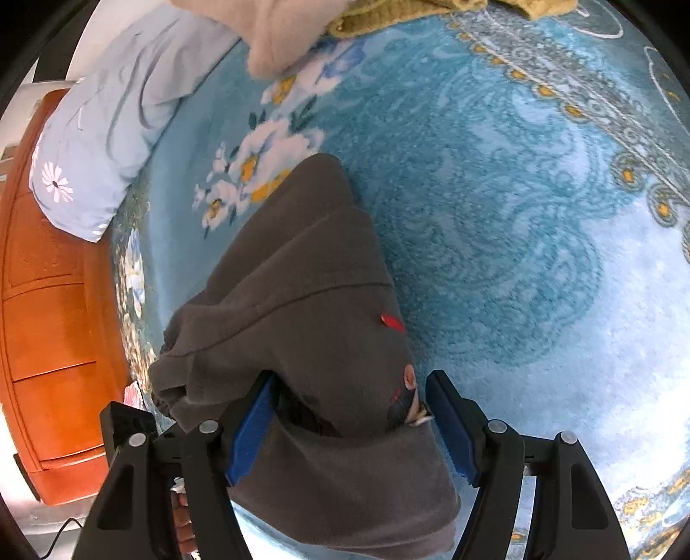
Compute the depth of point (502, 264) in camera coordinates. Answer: ~0.103 meters.
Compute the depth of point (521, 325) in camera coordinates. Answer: ~0.101 meters.
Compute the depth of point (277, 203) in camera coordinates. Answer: ~0.130 meters.
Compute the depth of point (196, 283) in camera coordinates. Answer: ~0.246 meters.
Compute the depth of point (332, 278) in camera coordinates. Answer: ~0.103 meters.
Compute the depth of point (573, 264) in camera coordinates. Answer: ~0.084 meters.
